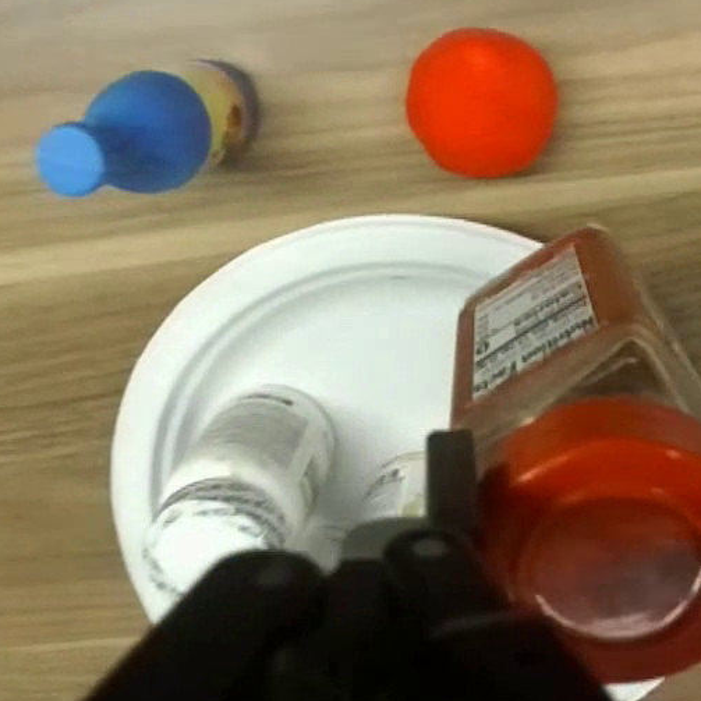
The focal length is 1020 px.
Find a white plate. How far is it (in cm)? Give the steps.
Pixel: (324, 317)
Edge pixels: (199, 284), (378, 466)
Span in the image = √((378 − 199)² + (466 − 284)²) = 255 px
Real span ≈ 9.3 cm
Depth = focal length × real span / span in the image = 1020 × 9.3 / 255 = 37.2 cm
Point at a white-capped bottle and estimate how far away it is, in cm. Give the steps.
Pixel: (243, 487)
Edge pixels: (181, 461), (301, 530)
Span in the image = √((301 − 181)² + (530 − 461)²) = 138 px
Real span ≈ 4.2 cm
Depth = focal length × real span / span in the image = 1020 × 4.2 / 138 = 31.0 cm
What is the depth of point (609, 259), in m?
0.216
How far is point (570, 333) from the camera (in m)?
0.185
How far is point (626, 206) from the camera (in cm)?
33.6
